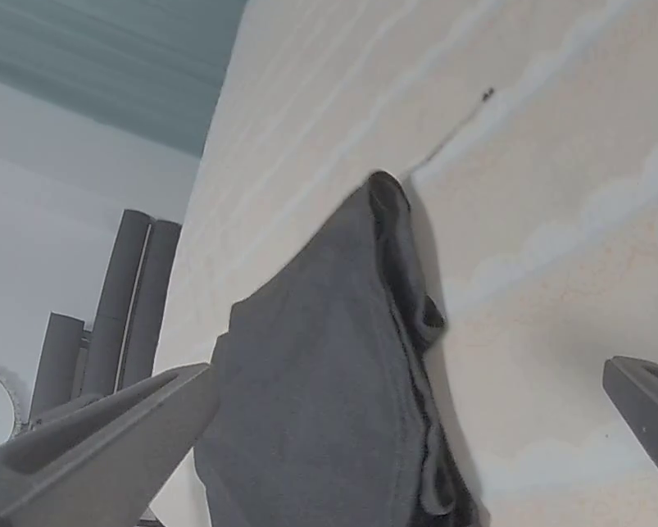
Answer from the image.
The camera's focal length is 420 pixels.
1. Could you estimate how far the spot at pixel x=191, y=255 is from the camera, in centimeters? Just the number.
77.0
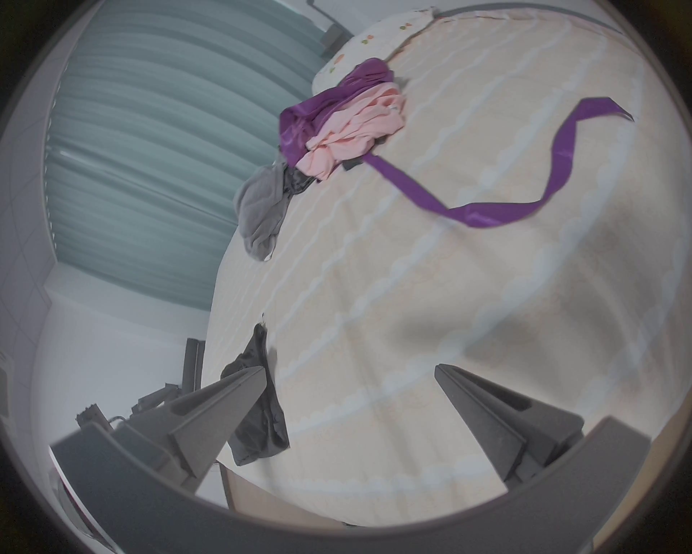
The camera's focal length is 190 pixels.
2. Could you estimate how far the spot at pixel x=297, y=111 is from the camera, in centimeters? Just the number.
25.0
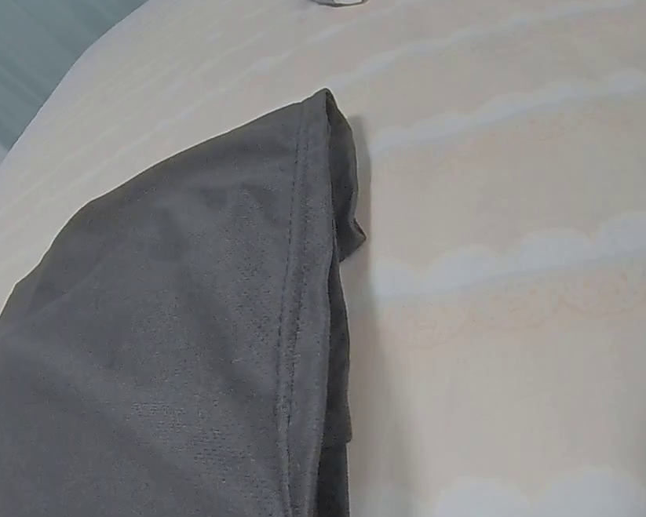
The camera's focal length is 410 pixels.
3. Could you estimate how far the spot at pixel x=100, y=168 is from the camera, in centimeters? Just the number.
38.0
